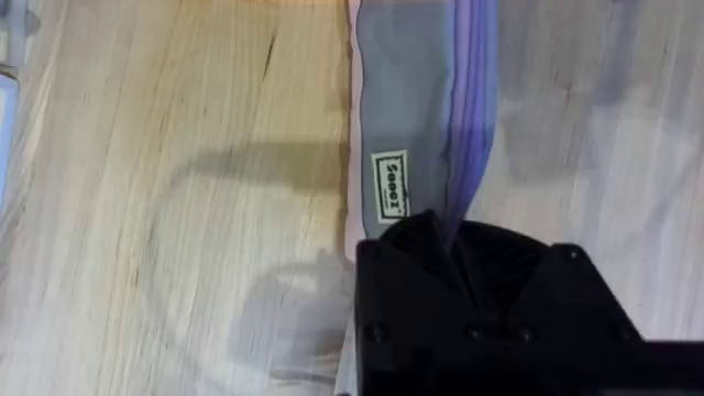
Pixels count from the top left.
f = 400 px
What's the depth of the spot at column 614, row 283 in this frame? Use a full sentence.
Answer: Seen from the camera, the spot at column 614, row 283 lies at a depth of 29 cm.
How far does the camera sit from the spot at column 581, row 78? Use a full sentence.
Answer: The scene depth at the spot at column 581, row 78 is 29 cm.
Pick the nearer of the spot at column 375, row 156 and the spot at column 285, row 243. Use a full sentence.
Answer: Of the two, the spot at column 375, row 156 and the spot at column 285, row 243, the one nearest the camera is the spot at column 375, row 156.
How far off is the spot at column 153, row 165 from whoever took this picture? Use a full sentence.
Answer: The z-distance from the camera to the spot at column 153, row 165 is 27 cm.
